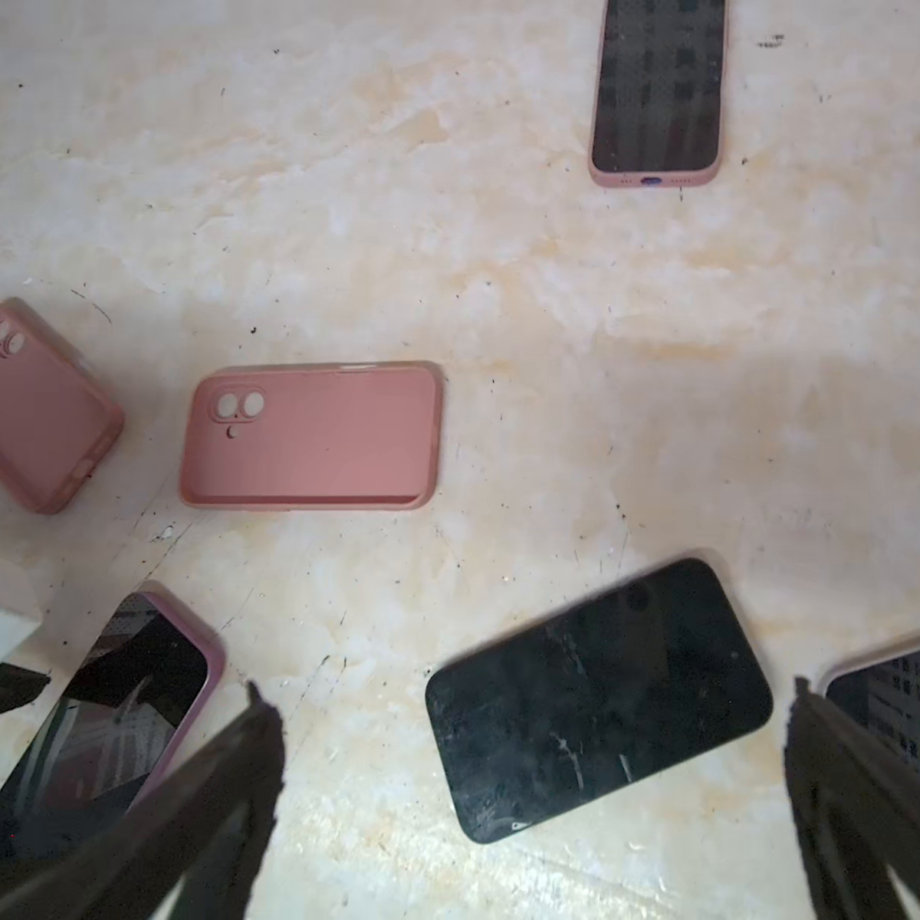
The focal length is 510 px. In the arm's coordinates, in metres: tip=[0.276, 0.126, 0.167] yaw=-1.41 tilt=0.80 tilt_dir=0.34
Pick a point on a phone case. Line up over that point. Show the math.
Phone case: at (11, 388)
Going straight down, the gripper lands at: (588, 675)
Gap right in the picture: about -0.372 m
Gap up in the picture: about 0.161 m
Picture right, in the arm's axes = (cos(yaw), sin(yaw)) = (cos(-1.41), sin(-1.41)) = (0.160, -0.987)
Picture up, in the arm's axes = (-sin(yaw), cos(yaw)) = (0.987, 0.160)
Move = gap right * picture right + gap up * picture up = -0.372 * (0.160, -0.987) + 0.161 * (0.987, 0.160) = (0.099, 0.393) m
New position = tip + move = (0.276, 0.126) + (0.099, 0.393) = (0.375, 0.519) m
Length of the move = sqrt(0.099^2 + 0.393^2) = 0.405 m
Lined up to begin with (within 0.02 m)? 0.405 >= 0.02, so no
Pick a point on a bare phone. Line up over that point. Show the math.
Bare phone: at (97, 755)
Going straight down, the gripper lands at: (588, 675)
Gap right in the picture: about -0.251 m
Gap up in the picture: about -0.037 m
Picture right, in the arm's axes = (cos(yaw), sin(yaw)) = (cos(-1.41), sin(-1.41)) = (0.160, -0.987)
Picture up, in the arm's axes = (-sin(yaw), cos(yaw)) = (0.987, 0.160)
Move = gap right * picture right + gap up * picture up = -0.251 * (0.160, -0.987) + (-0.037) * (0.987, 0.160) = (-0.077, 0.242) m
New position = tip + move = (0.276, 0.126) + (-0.077, 0.242) = (0.199, 0.368) m
Length of the move = sqrt((-0.077)^2 + 0.242^2) = 0.254 m
Lined up to begin with (within 0.02 m)? 0.254 >= 0.02, so no
